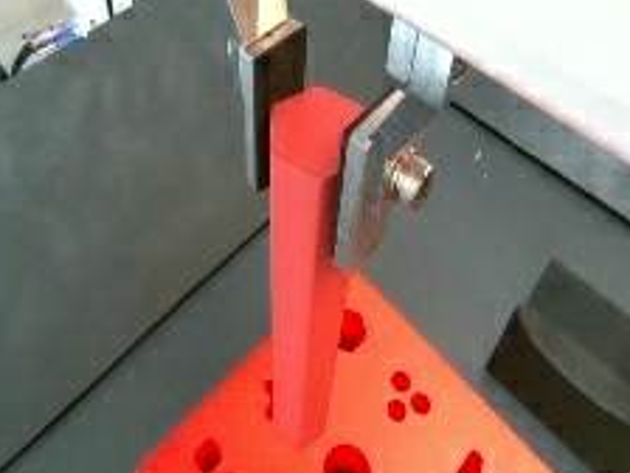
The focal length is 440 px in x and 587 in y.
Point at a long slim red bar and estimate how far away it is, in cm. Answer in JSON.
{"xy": [305, 142], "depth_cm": 13.3}
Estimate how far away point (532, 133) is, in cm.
55.3
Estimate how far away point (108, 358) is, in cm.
41.4
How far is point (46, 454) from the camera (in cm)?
38.6
